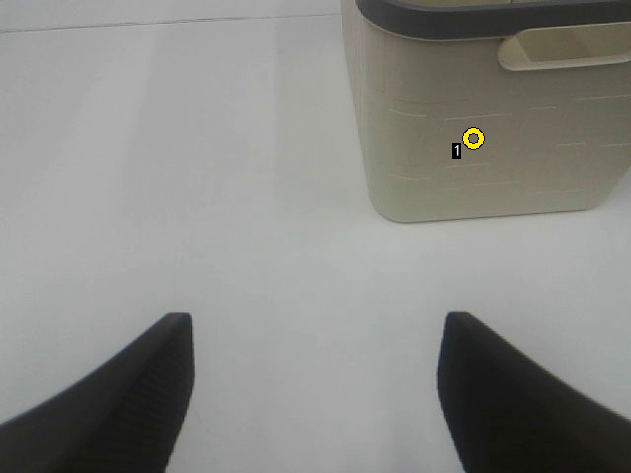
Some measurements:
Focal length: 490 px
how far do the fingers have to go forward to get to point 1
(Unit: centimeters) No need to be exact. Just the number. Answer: 26
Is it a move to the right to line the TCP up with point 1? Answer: Yes.
